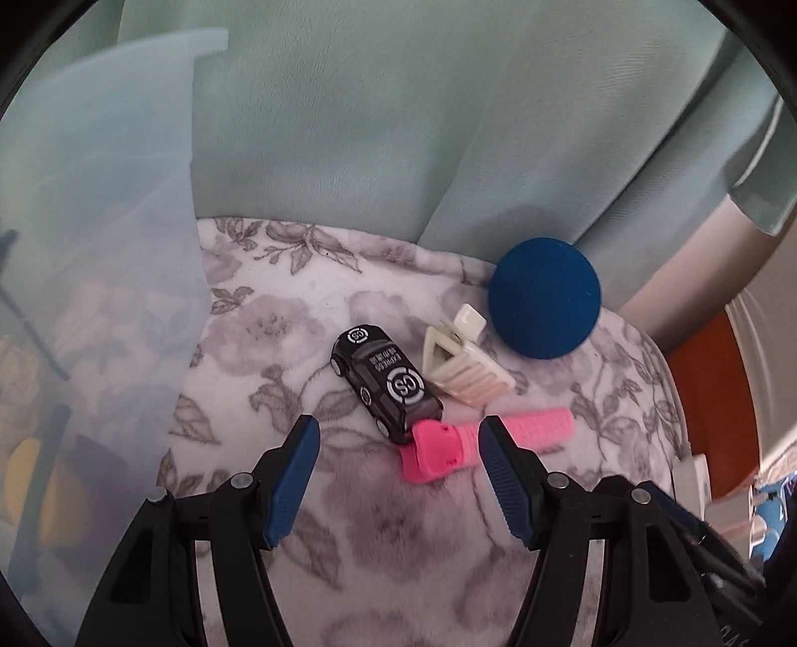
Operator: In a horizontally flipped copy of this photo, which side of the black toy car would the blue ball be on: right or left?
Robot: Left
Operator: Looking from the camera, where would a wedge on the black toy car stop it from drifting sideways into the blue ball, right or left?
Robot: Right
